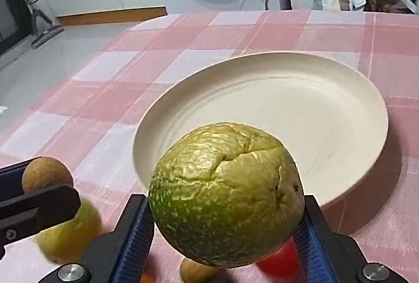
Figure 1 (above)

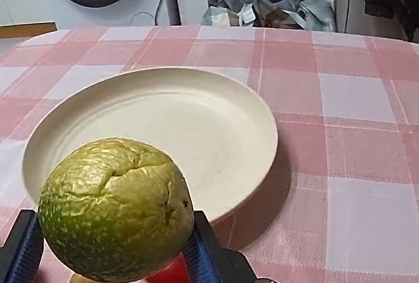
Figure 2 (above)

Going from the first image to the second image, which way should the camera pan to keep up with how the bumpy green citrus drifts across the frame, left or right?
Left.
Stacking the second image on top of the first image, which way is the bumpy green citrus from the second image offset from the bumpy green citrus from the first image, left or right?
Left.
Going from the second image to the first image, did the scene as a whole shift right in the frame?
Yes.
